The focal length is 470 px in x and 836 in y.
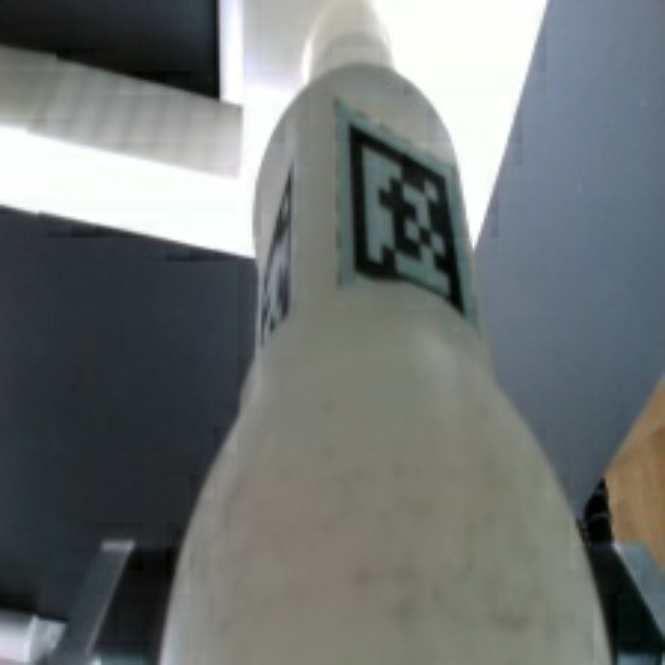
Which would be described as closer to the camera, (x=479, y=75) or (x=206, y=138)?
(x=479, y=75)

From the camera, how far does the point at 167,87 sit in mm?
190

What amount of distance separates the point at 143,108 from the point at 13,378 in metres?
0.147

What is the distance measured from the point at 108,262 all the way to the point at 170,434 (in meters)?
0.078

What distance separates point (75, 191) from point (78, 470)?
0.161m

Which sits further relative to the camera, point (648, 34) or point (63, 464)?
point (63, 464)

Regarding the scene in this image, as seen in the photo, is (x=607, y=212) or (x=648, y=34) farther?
(x=607, y=212)

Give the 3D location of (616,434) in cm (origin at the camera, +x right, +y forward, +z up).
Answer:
(17.4, 29.4, -3.8)

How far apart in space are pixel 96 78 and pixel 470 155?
5.70 inches

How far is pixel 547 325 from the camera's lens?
25.3 centimetres

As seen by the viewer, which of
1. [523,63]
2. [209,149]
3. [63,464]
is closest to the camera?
[523,63]

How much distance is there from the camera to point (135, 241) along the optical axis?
22.4 cm

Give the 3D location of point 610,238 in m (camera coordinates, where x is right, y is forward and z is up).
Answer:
(0.133, 0.229, 0.024)

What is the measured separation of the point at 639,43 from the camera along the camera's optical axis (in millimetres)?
188

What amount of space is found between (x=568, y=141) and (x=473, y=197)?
0.059 meters

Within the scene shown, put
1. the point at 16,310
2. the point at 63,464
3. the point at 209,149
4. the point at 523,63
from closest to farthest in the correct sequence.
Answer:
the point at 523,63 → the point at 209,149 → the point at 16,310 → the point at 63,464

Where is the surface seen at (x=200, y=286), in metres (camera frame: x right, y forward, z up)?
(-0.069, 0.235, 0.012)

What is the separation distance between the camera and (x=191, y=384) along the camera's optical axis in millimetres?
265

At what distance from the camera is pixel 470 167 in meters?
0.174

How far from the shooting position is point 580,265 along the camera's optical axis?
0.236 m

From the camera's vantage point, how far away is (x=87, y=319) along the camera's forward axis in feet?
0.799

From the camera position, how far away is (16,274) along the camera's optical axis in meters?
0.230

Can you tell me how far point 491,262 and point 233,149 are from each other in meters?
0.130
